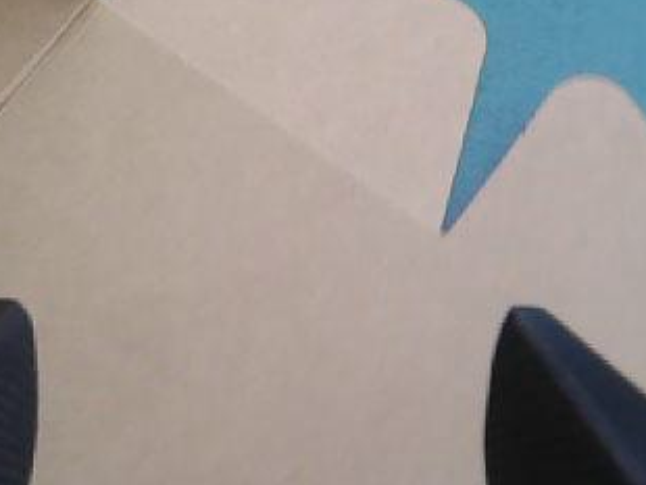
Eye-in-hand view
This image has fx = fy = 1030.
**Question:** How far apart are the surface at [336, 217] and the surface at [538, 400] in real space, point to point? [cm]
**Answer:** Around 33.1 cm.

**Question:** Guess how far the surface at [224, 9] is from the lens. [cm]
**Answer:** Roughly 47.0 cm from the viewpoint.

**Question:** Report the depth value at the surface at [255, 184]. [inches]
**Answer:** Close to 17.3 in.

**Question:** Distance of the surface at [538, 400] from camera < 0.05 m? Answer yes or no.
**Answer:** no

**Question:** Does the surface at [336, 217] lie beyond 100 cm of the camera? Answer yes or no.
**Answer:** no

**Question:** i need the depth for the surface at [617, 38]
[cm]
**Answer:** 48.2 cm.

